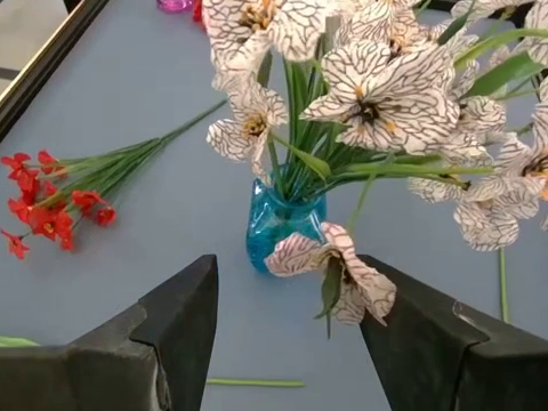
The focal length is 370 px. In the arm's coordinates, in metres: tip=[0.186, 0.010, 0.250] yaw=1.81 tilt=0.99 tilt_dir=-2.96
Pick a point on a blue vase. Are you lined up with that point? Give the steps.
Blue vase: pixel (282, 224)
Spot straight below the gripper: (240, 407)
Error right in the picture ≈ 0.028 m
Error up in the picture ≈ 0.122 m
Picture right, in the arm's axes = (cos(yaw), sin(yaw)) = (cos(1.81), sin(1.81)) = (-0.237, 0.972)
Picture up, in the arm's axes = (-sin(yaw), cos(yaw)) = (-0.972, -0.237)
Move = error right × picture right + error up × picture up = 0.028 × (-0.237, 0.972) + 0.122 × (-0.972, -0.237) = (-0.125, -0.002) m
Goal = tip + move = (0.186, 0.010) + (-0.125, -0.002) = (0.061, 0.008) m
Distance to move = √((-0.125)² + (-0.002)²) = 0.125 m
Lined up (within 0.02 m)? 0.125 ≥ 0.02, so no
